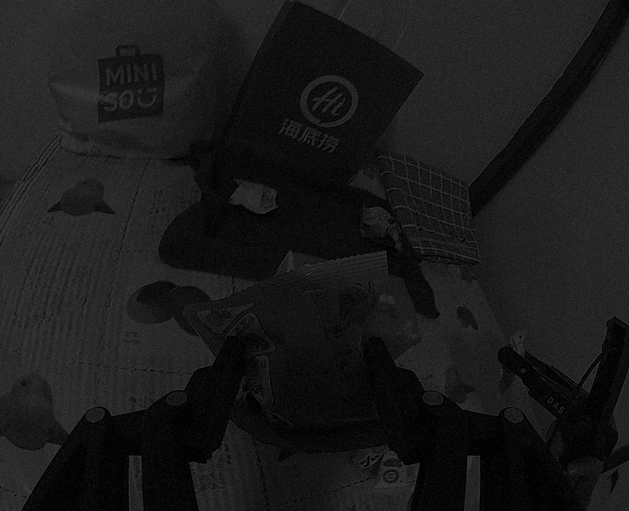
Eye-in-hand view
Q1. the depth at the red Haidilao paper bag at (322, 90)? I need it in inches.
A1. 13.9 inches, roughly.

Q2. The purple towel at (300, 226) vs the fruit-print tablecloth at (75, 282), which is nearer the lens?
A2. Closer: the fruit-print tablecloth

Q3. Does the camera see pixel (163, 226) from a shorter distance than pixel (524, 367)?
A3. no

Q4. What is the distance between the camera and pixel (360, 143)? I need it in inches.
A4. Roughly 17.2 inches.

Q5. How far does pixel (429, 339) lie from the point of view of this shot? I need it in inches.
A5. Approximately 15.1 inches.

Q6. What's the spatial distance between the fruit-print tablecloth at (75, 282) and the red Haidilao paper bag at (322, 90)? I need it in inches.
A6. It's about 14.8 inches.

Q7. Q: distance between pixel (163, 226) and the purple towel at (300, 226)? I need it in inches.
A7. I get 7.2 inches.

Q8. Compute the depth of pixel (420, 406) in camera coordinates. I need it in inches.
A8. I'd say 2.7 inches.

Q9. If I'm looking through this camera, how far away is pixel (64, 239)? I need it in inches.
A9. About 8.1 inches.

